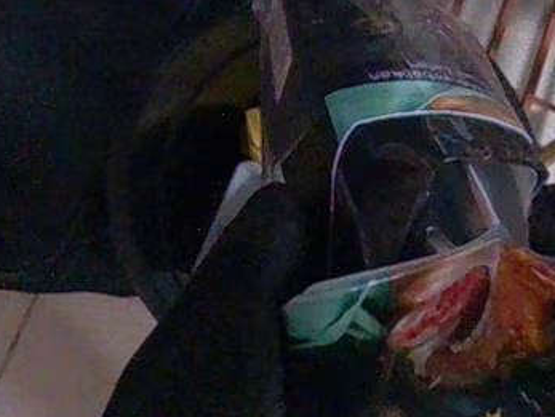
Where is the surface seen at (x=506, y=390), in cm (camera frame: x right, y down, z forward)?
(2.7, 2.2, 7.5)

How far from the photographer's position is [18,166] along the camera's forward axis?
35.7 cm

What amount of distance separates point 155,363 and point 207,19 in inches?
12.66

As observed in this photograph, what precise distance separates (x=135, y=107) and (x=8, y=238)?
91 millimetres

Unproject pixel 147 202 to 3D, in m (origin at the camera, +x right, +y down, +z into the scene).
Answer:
(-0.072, -0.004, 0.380)

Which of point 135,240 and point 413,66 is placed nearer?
point 413,66

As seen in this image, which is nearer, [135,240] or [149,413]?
[149,413]

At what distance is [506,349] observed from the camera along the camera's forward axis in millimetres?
74

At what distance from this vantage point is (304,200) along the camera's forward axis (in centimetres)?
9.1

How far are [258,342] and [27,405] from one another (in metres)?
0.539

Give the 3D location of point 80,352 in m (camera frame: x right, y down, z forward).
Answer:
(-0.155, 0.114, 0.554)

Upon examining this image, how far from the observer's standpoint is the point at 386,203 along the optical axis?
0.083 meters

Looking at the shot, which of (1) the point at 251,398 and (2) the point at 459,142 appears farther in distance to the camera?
(2) the point at 459,142

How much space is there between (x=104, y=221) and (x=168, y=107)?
0.072 metres

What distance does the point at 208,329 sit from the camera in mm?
68

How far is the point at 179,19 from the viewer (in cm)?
36.6

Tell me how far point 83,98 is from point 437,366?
0.321m

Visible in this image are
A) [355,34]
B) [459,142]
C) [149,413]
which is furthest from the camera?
[355,34]

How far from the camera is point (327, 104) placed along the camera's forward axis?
0.331 feet

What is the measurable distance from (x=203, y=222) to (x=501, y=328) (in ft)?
1.218

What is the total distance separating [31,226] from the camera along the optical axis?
35.3cm

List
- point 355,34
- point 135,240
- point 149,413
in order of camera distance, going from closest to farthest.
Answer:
1. point 149,413
2. point 355,34
3. point 135,240

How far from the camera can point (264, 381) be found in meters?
0.066
